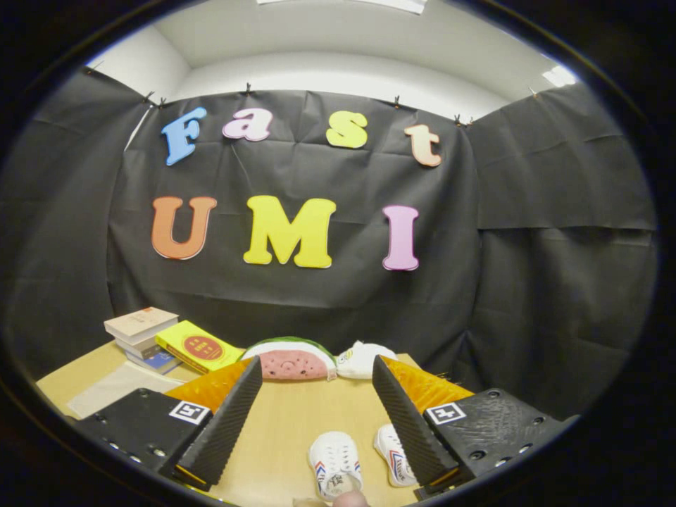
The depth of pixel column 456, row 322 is 37.8 inches.
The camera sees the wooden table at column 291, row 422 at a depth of 14.6 inches.
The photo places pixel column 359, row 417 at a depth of 16.2 inches.
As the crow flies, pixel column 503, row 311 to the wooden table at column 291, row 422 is 37.3 inches.
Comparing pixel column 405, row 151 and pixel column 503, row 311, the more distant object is pixel column 405, row 151.
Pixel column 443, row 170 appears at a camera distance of 39.1 inches.
